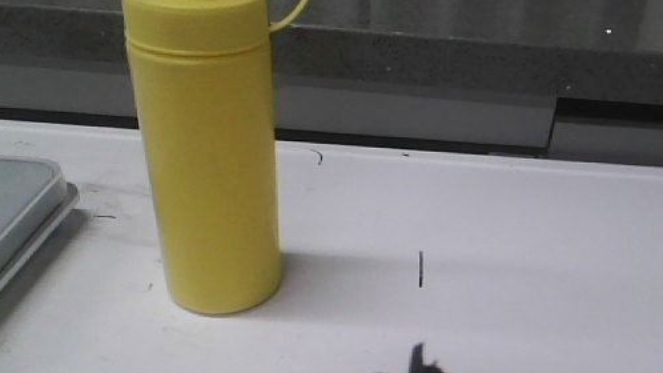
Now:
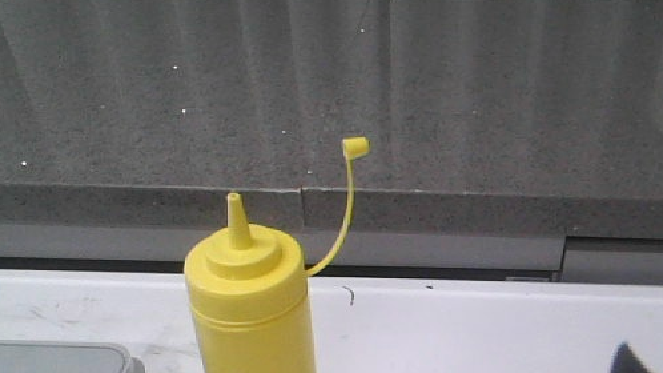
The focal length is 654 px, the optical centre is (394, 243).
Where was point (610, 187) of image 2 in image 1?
[607, 44]
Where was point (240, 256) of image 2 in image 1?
out of view
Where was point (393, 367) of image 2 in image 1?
[363, 216]
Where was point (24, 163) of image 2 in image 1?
out of view
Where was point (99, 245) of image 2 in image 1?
[38, 88]
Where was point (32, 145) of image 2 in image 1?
out of view
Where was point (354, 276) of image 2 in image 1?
[324, 142]
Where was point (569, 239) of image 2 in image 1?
[559, 104]
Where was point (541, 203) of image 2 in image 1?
[533, 54]
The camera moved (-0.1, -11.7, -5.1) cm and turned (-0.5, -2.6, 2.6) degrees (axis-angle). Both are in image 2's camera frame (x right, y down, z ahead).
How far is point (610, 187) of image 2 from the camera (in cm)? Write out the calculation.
Match in image 1: (607, 44)
Lens distortion: small
Corrected for the turn = (607, 44) rotated by (0.5, 2.6, -2.6) degrees = (631, 24)
Parallax in y = 24 - 187 = -163 px
Pixels from centre = 24 - 243 = -219 px
Depth = (focal length × move down - pixels from centre × move ahead) / parallax = (654 × (-11.7) - (-219) × (-5.1)) / (-163) = (-7651.8 - 1116.9) / (-163) = -8768.7 / (-163) = 53.8 cm
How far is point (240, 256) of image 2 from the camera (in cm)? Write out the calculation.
Match in image 1: out of view, so can't triangulate
Depth by eye ≈ 32.6 cm
